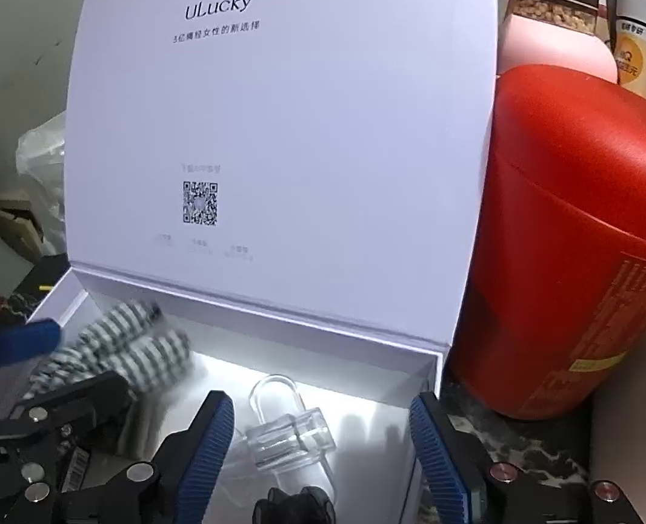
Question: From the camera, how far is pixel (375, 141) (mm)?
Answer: It's roughly 125 mm from the lens.

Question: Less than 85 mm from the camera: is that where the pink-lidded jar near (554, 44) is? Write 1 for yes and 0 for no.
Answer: 0

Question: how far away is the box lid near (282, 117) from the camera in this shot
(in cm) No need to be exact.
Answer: Close to 13 cm.

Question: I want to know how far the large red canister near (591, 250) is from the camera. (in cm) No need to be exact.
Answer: 9 cm or so.

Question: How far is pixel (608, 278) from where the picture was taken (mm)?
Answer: 90 mm.

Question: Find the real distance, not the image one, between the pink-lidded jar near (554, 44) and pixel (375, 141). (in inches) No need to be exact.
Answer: 5 in or so.

